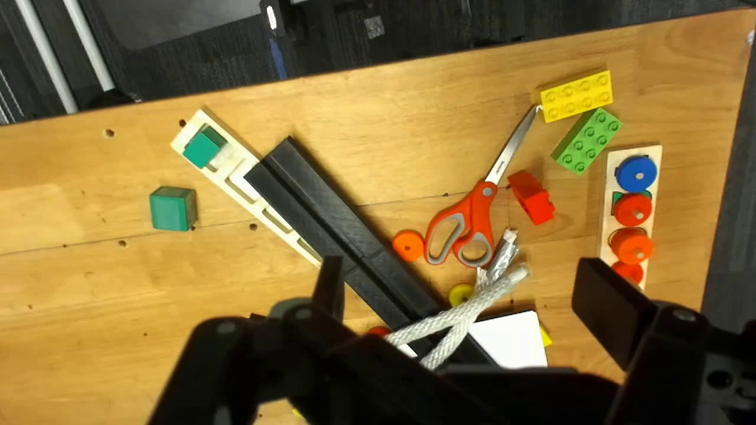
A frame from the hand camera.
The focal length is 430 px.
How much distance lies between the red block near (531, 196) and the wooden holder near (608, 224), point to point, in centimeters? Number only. 12.8
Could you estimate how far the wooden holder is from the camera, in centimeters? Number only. 47.5
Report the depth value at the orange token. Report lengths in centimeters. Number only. 49.2
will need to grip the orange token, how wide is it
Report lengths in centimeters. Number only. 4.0
